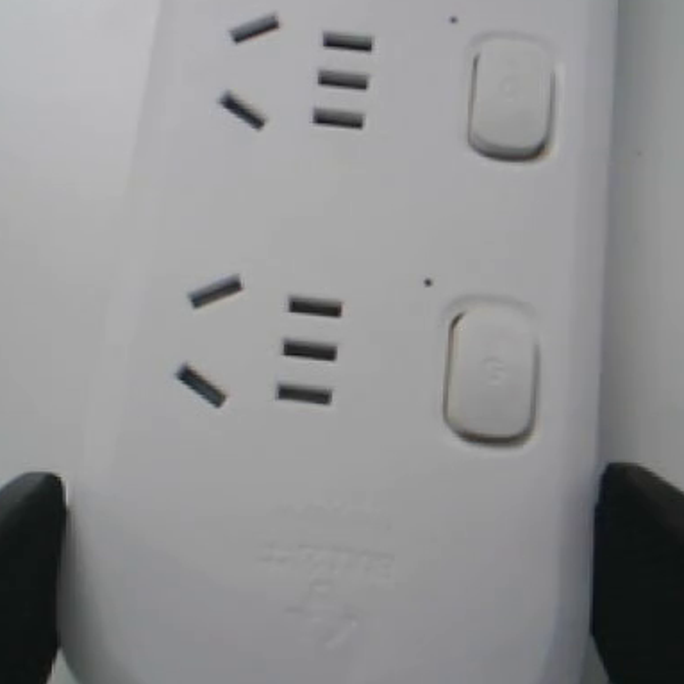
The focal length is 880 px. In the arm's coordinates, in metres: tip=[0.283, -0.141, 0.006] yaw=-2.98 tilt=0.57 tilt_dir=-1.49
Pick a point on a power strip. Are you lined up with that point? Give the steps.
Power strip: pixel (324, 534)
Where the gripper would land: (332, 567)
Offset right in the picture ≈ -0.001 m
Offset up in the picture ≈ 0.004 m
Picture right, in the arm's axes = (cos(yaw), sin(yaw)) = (cos(-2.98), sin(-2.98)) = (-0.987, -0.161)
Picture up, in the arm's axes = (-sin(yaw), cos(yaw)) = (0.161, -0.987)
Move = offset right * picture right + offset up * picture up = -0.001 * (-0.987, -0.161) + 0.004 * (0.161, -0.987) = (0.002, -0.004) m
New position = tip + move = (0.283, -0.141) + (0.002, -0.004) = (0.285, -0.145) m
Length of the move = sqrt(0.002^2 + (-0.004)^2) = 0.004 m
Lined up (within 0.02 m)? 0.004 < 0.02, so yes
